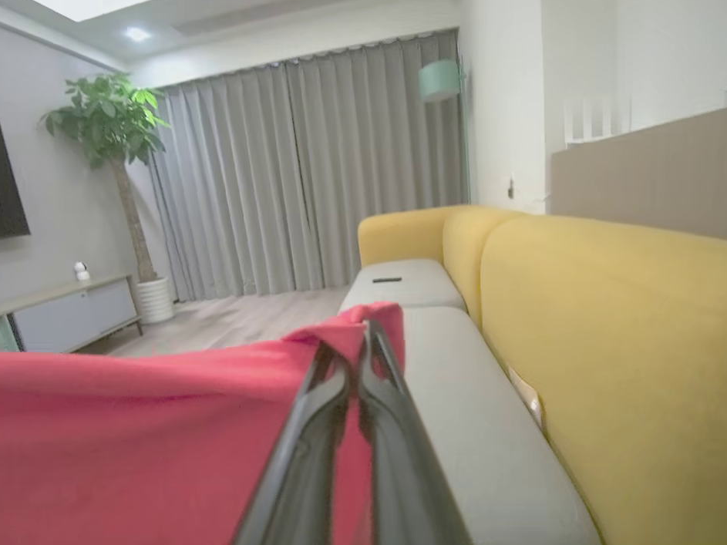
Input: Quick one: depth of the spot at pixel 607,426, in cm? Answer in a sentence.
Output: From the lens, the spot at pixel 607,426 is about 52.7 cm away.
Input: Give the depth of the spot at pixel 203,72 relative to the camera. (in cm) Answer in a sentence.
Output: The range from the camera to the spot at pixel 203,72 is 353.0 cm.
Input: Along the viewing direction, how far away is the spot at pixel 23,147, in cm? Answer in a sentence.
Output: In camera coordinates, the spot at pixel 23,147 has a depth of 243.4 cm.
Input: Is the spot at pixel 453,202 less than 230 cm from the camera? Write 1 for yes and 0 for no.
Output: 0
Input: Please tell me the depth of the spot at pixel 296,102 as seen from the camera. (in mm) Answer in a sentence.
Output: From where the picture was taken, the spot at pixel 296,102 is about 3542 mm away.
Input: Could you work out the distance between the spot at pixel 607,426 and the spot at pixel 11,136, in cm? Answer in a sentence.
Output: The 3D distance between the spot at pixel 607,426 and the spot at pixel 11,136 comes to 338.0 cm.
